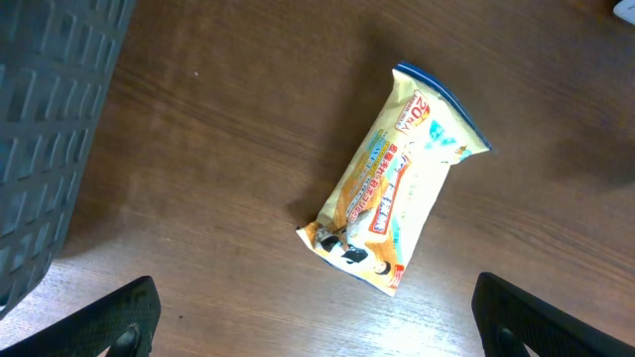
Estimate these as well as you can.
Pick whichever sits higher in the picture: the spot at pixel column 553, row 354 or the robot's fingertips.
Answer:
The robot's fingertips.
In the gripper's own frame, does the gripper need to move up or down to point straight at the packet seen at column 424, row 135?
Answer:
Down.
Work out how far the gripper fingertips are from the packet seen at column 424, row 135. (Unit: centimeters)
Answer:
24.6 centimeters.
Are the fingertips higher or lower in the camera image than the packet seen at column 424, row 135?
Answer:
Lower.
